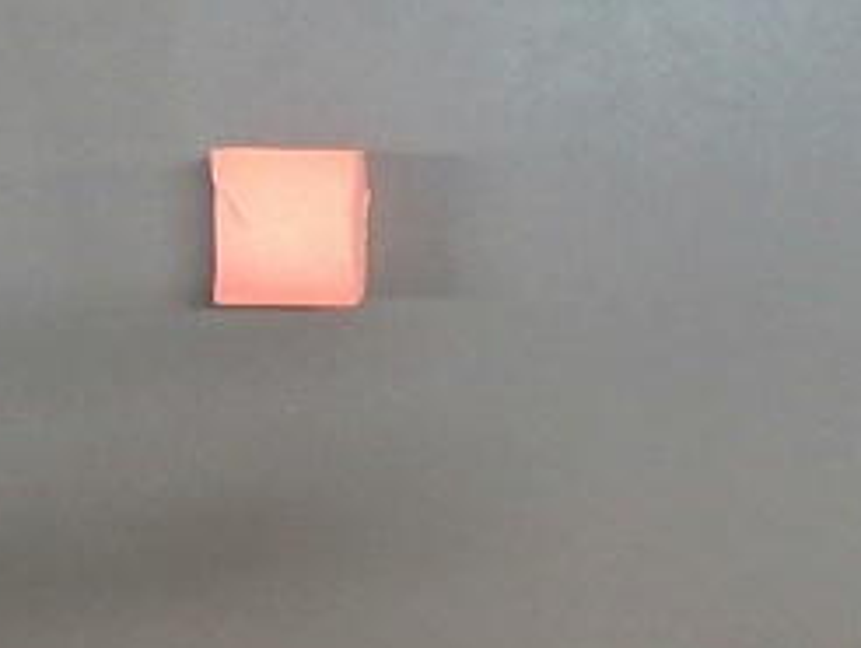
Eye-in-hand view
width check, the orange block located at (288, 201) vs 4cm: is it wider yes
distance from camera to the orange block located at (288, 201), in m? Maybe 0.556m.
